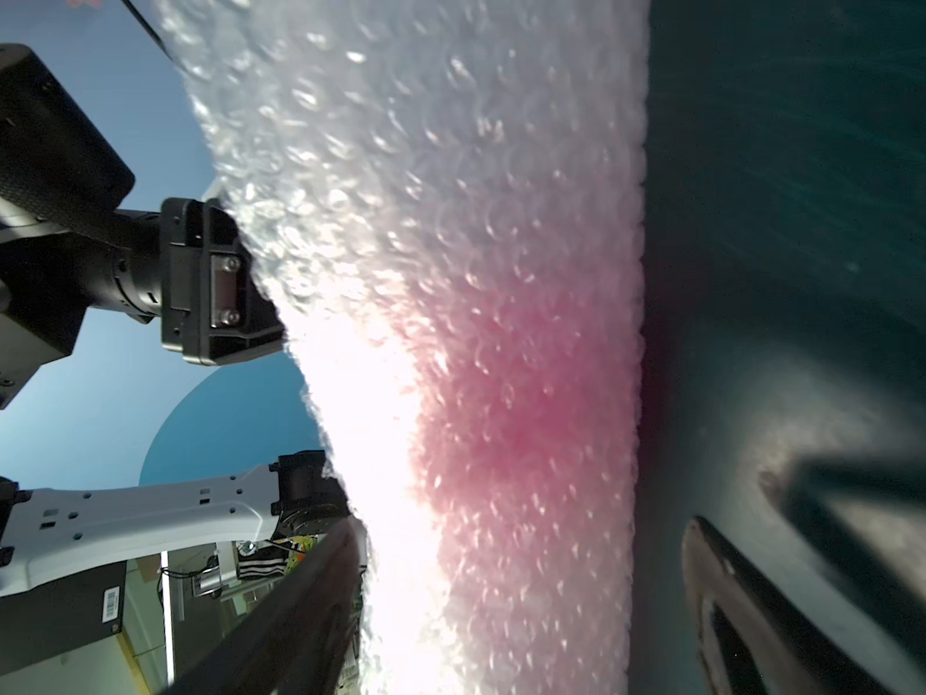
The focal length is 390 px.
| the bubble wrap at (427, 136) lateral offset from the jaws (m) | 0.020 left |
| depth at the bubble wrap (m) | 0.071 |
| TCP vertical move in camera frame for the bubble wrap | up |
